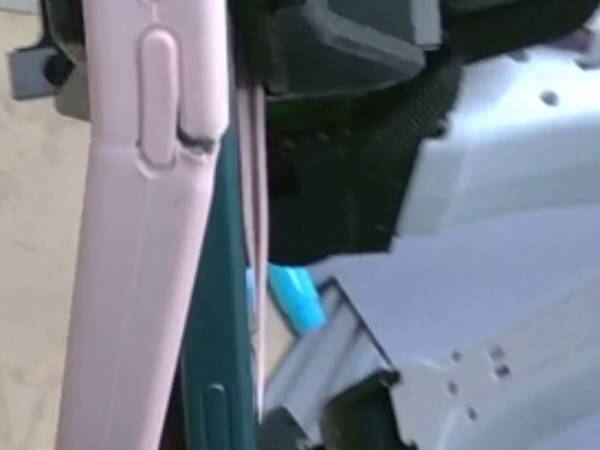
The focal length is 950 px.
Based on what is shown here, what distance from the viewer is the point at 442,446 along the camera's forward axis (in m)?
0.496

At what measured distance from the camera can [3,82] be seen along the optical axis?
2.059ft

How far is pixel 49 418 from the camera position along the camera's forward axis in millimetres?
508

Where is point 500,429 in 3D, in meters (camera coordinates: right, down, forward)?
(0.098, 0.103, 0.488)

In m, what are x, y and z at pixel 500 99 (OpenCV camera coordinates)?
(0.062, -0.039, 0.321)

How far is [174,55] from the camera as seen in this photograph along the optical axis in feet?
0.275

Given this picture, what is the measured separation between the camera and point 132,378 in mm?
96

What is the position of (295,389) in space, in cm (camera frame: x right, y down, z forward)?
(-0.5, 12.7, 73.0)

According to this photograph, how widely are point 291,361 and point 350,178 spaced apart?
45.9 centimetres

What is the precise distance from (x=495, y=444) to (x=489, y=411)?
20 mm

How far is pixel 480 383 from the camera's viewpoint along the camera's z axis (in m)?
0.490

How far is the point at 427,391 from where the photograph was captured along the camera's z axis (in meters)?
0.507

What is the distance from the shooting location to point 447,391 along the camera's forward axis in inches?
19.69

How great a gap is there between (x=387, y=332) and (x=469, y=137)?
1.874ft

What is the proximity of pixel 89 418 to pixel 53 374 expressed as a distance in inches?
17.84

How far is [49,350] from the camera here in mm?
535
